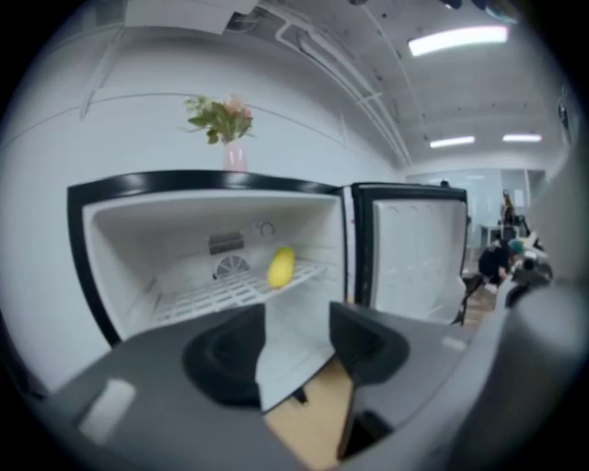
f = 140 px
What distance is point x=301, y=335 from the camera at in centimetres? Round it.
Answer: 39 centimeters
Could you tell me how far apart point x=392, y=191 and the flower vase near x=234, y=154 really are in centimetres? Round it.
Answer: 33 centimeters
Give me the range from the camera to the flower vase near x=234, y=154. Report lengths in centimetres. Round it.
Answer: 25 centimeters
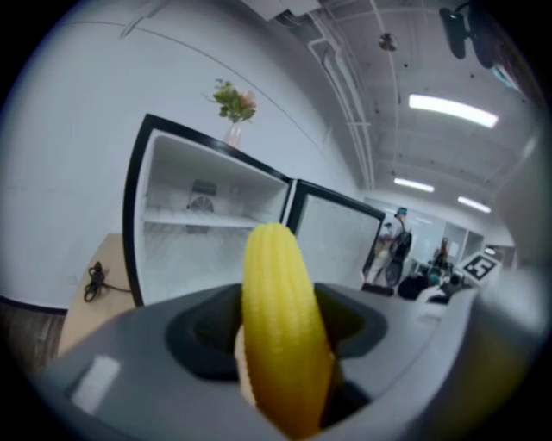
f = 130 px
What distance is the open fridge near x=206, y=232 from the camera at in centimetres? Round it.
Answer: 44 centimeters
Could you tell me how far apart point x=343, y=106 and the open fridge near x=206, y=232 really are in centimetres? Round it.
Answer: 226 centimeters
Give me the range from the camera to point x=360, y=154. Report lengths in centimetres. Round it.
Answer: 247 centimeters
